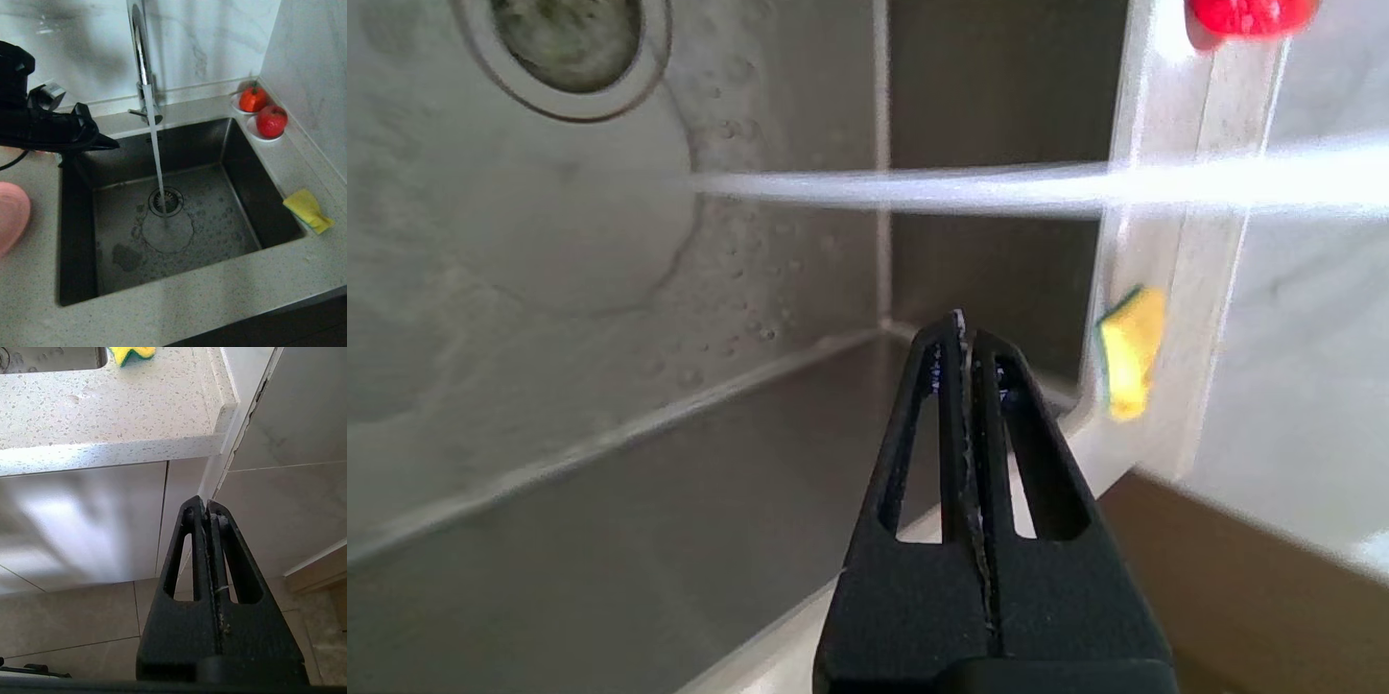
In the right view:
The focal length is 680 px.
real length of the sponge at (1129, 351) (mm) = 106
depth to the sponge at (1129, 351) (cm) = 50.7
